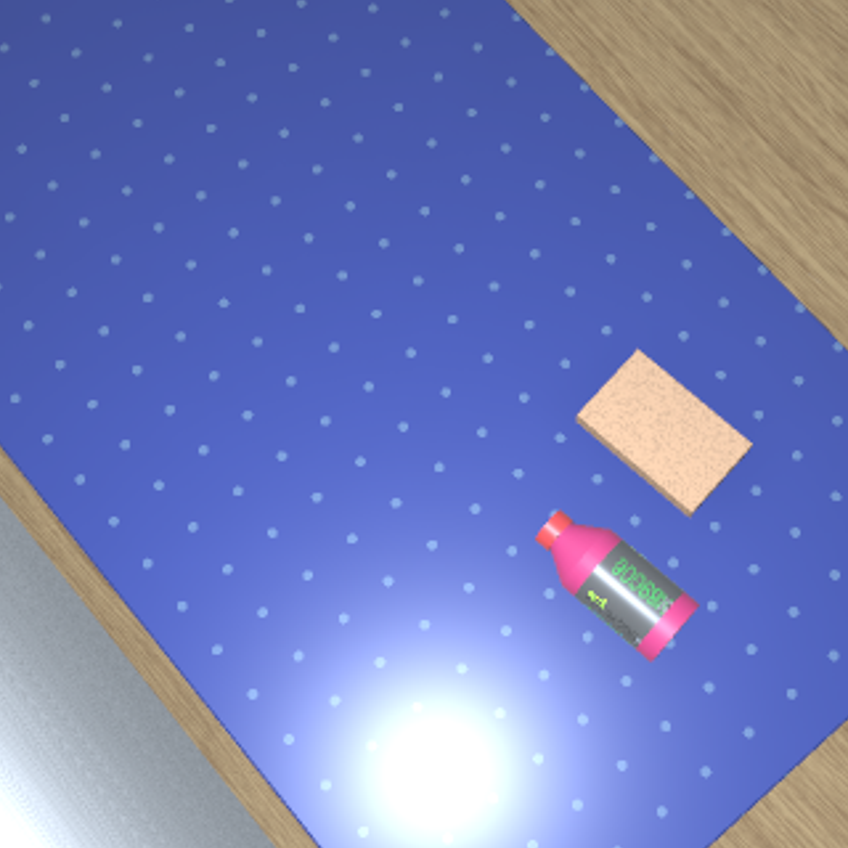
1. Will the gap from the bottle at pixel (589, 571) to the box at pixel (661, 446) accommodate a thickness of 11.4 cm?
No.
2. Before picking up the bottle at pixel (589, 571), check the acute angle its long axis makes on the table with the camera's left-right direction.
42 degrees.
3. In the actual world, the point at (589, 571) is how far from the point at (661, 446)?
12.6 cm.
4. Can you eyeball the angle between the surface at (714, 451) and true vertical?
90 degrees.
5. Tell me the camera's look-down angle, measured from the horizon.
73 degrees.
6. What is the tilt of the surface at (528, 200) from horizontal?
0 degrees.
